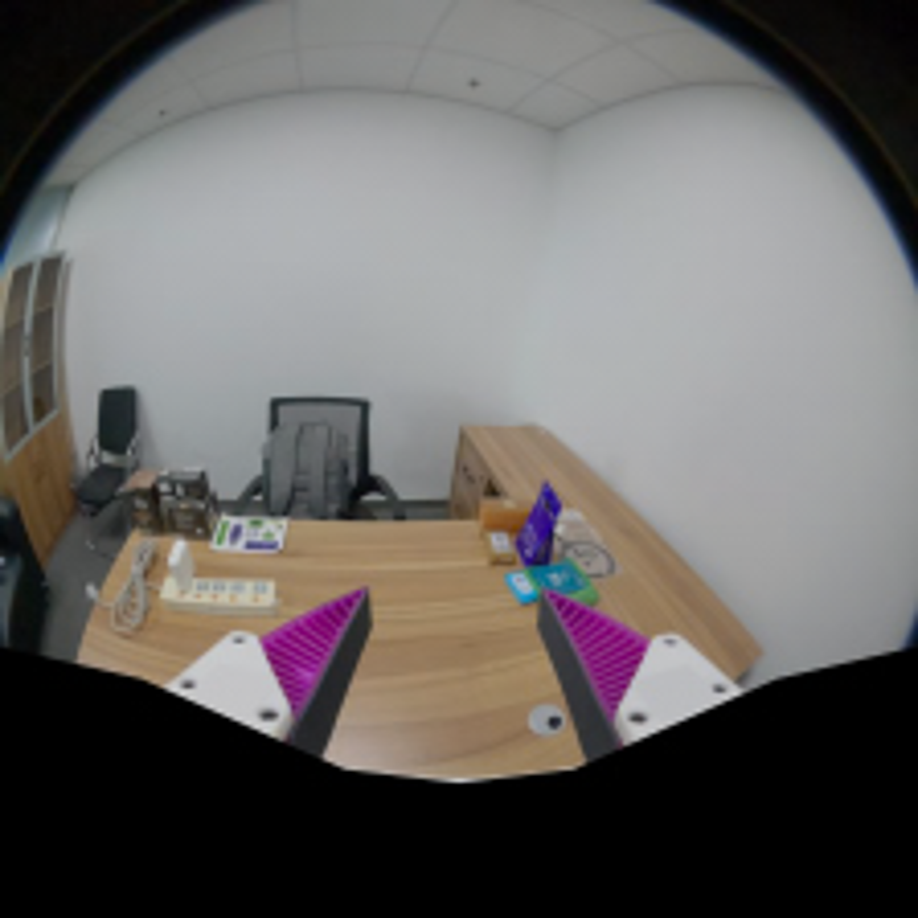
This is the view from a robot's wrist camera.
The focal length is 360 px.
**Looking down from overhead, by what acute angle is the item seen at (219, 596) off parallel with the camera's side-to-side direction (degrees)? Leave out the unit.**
18

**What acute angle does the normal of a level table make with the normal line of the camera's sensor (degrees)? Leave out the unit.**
65

